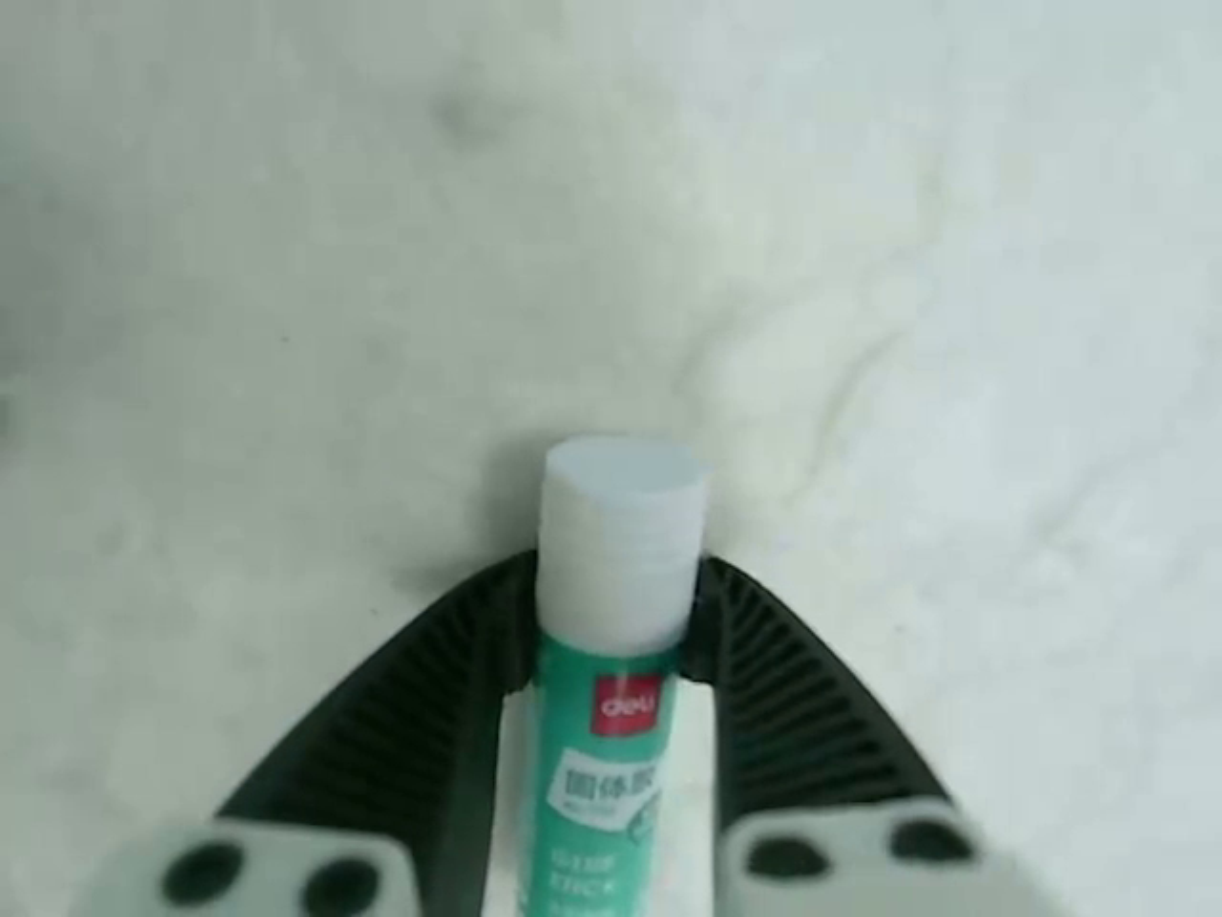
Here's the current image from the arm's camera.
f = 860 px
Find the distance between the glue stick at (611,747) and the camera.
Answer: 12.3 centimeters
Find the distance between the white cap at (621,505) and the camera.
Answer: 11.5 centimeters
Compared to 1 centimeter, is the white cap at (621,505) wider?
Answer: yes
